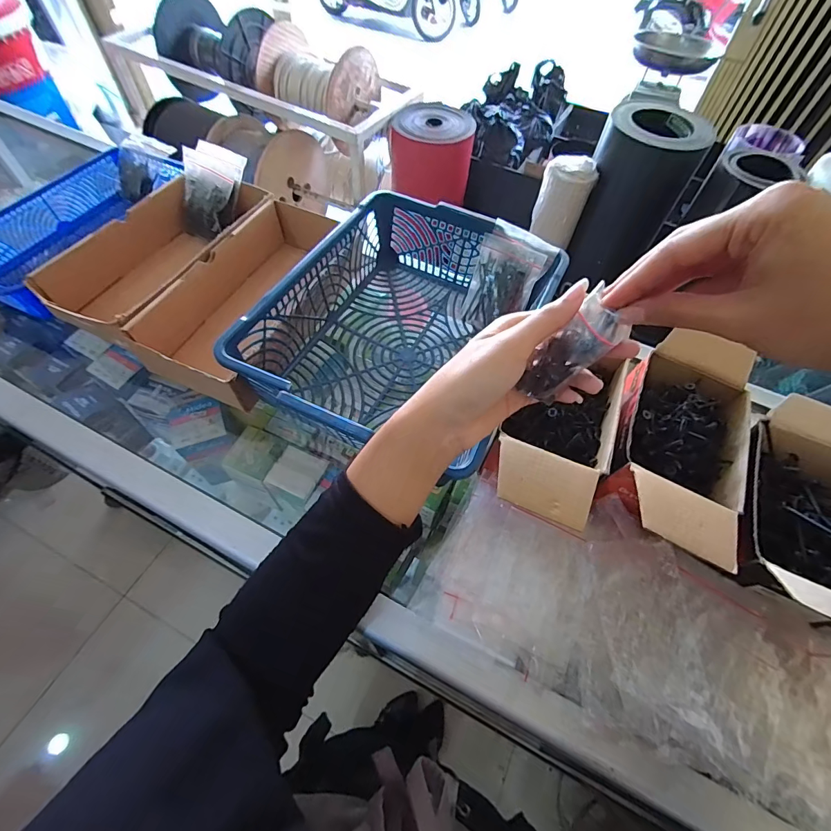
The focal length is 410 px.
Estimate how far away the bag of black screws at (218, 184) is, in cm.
50.7
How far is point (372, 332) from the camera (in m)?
0.363
